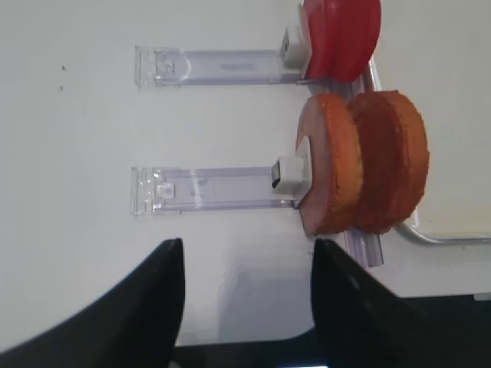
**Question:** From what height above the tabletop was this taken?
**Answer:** 11.3 inches

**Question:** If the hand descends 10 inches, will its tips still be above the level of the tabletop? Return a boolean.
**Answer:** false

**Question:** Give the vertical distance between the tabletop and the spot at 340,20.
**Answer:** 2.9 inches

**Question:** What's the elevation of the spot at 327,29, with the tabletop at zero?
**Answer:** 2.7 inches

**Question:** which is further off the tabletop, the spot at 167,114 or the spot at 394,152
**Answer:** the spot at 394,152

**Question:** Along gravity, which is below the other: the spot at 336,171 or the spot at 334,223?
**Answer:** the spot at 334,223

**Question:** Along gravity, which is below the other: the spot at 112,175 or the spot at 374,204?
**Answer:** the spot at 112,175

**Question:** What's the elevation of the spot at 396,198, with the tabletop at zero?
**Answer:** 3.1 inches

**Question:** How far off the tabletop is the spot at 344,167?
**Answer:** 3.8 inches

